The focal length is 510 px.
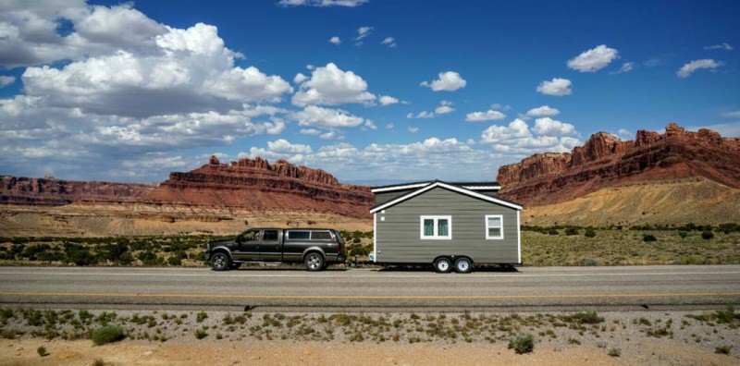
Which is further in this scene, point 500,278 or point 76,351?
point 500,278

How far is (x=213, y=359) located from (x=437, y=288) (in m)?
7.85

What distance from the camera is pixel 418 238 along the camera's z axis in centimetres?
2072

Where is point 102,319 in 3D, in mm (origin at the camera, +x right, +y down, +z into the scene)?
(-6392, 3257, 12125)

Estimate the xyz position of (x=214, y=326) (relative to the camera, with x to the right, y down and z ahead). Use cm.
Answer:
(-354, 327, 1155)

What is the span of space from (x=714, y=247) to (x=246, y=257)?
30.1 meters

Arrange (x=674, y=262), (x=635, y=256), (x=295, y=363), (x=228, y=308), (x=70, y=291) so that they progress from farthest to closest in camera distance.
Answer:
(x=635, y=256), (x=674, y=262), (x=70, y=291), (x=228, y=308), (x=295, y=363)

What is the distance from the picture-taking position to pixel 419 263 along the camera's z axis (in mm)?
20609

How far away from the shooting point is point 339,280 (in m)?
17.8

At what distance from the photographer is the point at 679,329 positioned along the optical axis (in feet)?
36.5

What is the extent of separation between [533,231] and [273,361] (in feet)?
204

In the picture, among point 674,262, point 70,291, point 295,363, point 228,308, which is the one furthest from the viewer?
point 674,262

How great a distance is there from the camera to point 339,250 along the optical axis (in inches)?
828

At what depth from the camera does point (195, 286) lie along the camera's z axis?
648 inches

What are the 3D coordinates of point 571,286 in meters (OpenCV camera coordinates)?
(6.42, 3.29, 16.22)

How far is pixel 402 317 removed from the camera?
12.2 meters

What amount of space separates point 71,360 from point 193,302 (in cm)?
396

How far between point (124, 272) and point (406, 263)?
11347mm

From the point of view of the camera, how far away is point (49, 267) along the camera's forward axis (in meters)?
22.3

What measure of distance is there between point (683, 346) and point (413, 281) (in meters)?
8.78

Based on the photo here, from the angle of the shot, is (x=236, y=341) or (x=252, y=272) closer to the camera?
(x=236, y=341)

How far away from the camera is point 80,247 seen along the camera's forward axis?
46.5 m

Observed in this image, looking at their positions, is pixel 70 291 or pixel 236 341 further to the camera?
pixel 70 291
